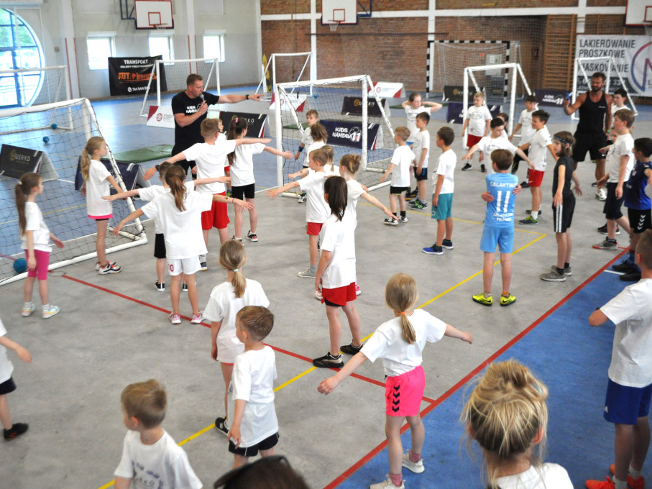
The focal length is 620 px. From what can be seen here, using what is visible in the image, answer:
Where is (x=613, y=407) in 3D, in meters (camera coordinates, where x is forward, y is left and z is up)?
(3.80, -1.75, -0.99)

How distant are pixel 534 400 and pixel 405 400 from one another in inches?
70.9

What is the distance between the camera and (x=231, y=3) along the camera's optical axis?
31866mm

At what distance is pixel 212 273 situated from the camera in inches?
317

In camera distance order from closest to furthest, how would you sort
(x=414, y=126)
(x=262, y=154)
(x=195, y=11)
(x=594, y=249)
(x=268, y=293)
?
(x=268, y=293) < (x=594, y=249) < (x=414, y=126) < (x=262, y=154) < (x=195, y=11)

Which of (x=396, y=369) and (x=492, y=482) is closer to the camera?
(x=492, y=482)

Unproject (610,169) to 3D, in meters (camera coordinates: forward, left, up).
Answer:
(8.20, -3.73, 0.98)

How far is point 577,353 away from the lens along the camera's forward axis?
586 cm

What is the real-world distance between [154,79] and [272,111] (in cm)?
850

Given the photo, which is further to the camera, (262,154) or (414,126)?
(262,154)

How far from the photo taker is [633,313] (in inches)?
143

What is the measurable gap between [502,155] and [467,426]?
4.84 meters

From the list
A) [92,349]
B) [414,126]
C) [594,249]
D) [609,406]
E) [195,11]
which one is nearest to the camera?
[609,406]

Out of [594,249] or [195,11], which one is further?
[195,11]

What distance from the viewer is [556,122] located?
19.5 meters

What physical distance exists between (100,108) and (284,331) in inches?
825

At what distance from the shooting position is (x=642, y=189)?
23.0 ft

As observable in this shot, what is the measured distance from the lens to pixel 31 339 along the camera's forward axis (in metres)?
6.30

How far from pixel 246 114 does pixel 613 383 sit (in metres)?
13.2

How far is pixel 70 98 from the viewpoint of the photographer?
929 inches

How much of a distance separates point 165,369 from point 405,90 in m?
25.5

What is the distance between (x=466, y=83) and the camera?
14556 millimetres

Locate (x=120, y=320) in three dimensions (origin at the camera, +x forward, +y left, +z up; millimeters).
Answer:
(6692, 2209, -815)
